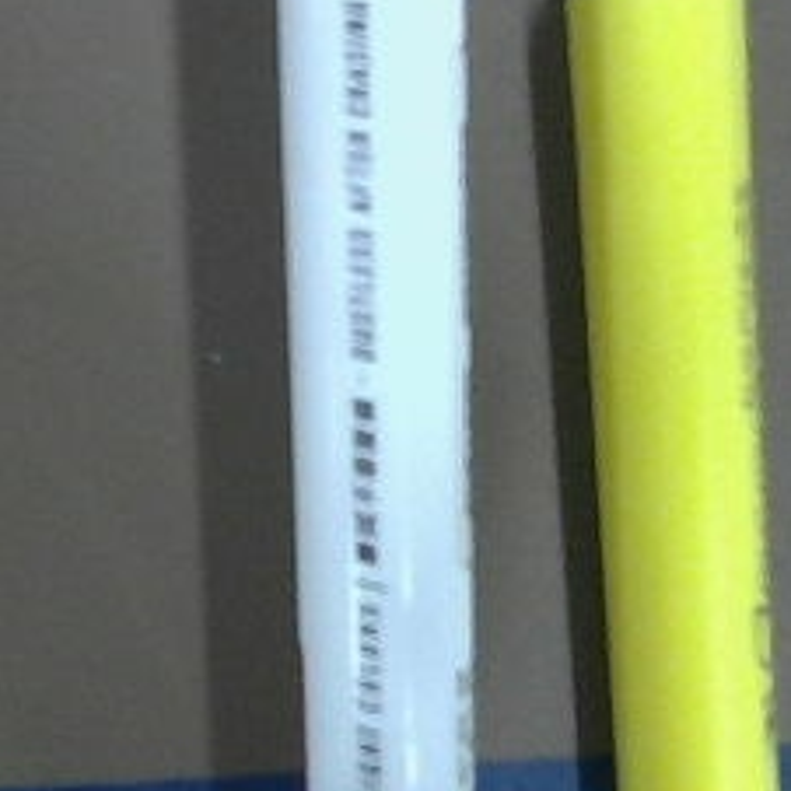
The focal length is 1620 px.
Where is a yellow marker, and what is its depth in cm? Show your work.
Position in the image: (663, 68)
Edges: (599, 495), (760, 487)
Size in the image = √((760 - 599)² + (495 - 487)²) = 161 px
Actual size ≈ 1.4 cm
Distance from the camera = focal length · actual size / size in the image = 1620 · 1.4 / 161 = 14.1 cm
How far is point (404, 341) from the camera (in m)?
0.125
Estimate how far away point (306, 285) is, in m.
0.128
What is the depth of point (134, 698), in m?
0.162
